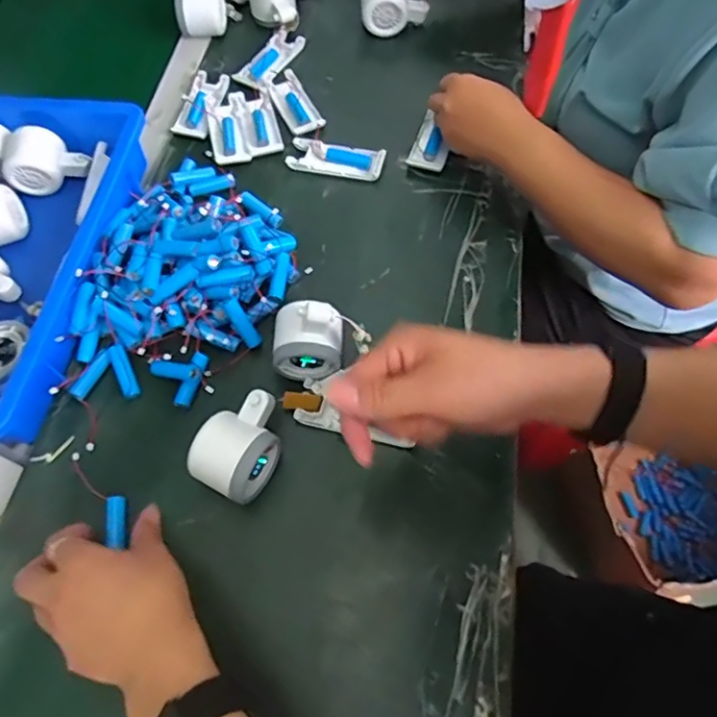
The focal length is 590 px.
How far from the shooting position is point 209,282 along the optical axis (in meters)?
0.525

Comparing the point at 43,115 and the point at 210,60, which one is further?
the point at 210,60

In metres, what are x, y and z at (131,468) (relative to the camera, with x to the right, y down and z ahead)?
(-0.191, 0.091, 0.494)

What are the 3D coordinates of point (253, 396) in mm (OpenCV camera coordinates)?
(-84, 29, 468)

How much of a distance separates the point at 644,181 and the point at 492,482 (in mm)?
282

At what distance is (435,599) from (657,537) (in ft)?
3.104

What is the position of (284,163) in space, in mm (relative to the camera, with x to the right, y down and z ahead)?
(-85, -221, 651)

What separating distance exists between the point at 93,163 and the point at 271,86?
23.6 centimetres

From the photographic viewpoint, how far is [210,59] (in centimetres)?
74.4

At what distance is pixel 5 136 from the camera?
0.615 metres

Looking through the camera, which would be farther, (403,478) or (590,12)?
(590,12)

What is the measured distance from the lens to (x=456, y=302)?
0.565m

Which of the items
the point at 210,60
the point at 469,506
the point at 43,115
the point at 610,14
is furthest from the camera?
the point at 210,60

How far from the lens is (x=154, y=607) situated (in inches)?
14.15

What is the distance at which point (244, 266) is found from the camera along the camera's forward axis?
0.530m

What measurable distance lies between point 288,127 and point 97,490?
0.446 metres

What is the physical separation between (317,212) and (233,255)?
0.435 ft

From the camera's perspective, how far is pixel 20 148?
61.0 centimetres

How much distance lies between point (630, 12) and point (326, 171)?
0.327m

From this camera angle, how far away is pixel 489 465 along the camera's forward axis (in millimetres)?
496

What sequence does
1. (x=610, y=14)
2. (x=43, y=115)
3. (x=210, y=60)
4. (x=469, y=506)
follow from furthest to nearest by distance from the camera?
(x=210, y=60) → (x=43, y=115) → (x=610, y=14) → (x=469, y=506)

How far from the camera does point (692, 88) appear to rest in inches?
18.32

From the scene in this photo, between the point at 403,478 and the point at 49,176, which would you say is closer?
the point at 403,478
